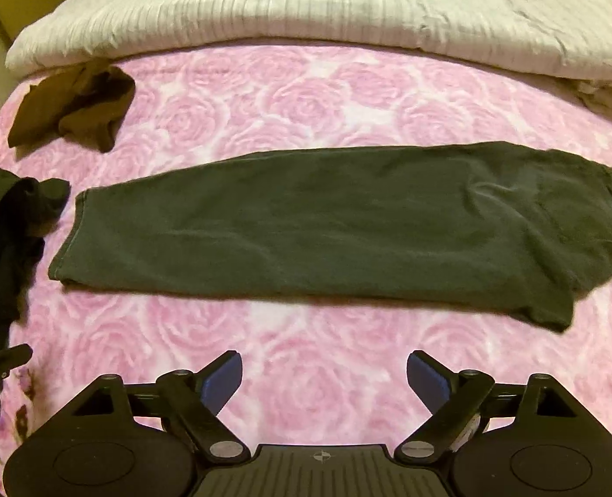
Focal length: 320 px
(1) What's the depth to the spot at 325,50, in centimeters? Reply in plain English.
Solution: About 51.9 centimeters from the camera.
(2) how far away is the dark green garment at 348,233 from the camera in this shot
(in centimeters) Reply in plain English.
Solution: Roughly 34.0 centimeters from the viewpoint.
(3) Compute the norm of the vector from the spot at 235,428 to the spot at 544,444. (in centimeters) Reply in plain English.
Solution: My estimate is 29.7 centimeters.
(4) Estimate how far the pink rose-patterned blanket at 322,333 lies from the spot at 542,390 in the physical scene. (in centimeters) Reply in plain English.
Solution: My estimate is 26.7 centimeters.
(5) Where in the image do you see a white quilt, and how far from the camera (in centimeters)?
Solution: 322,15, 48.1 centimeters
